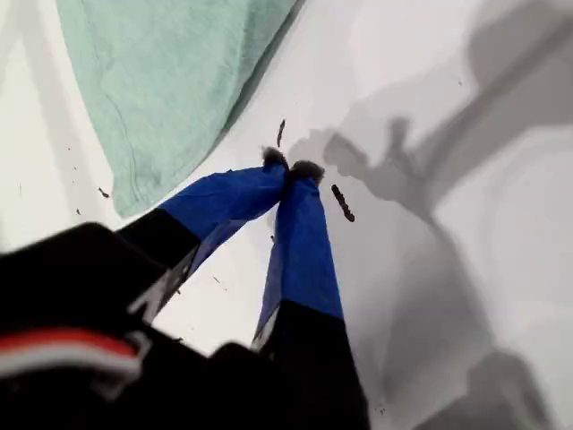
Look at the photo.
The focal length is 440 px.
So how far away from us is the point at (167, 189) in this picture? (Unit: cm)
24.0 cm
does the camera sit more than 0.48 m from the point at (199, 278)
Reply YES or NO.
NO
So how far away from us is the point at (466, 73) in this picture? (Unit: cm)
14.6 cm
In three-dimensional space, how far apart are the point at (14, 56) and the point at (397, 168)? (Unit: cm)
29.8 cm
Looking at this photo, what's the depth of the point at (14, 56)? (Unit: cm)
31.9 cm
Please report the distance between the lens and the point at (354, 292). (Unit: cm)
18.5 cm
